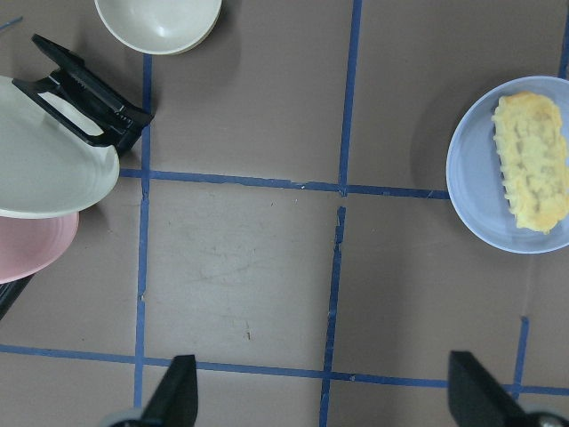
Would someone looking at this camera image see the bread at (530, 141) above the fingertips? Yes.
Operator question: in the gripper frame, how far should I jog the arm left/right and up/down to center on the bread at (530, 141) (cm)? Right 24.4 centimeters, up 10.3 centimeters.
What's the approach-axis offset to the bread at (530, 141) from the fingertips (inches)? 11.5 inches.
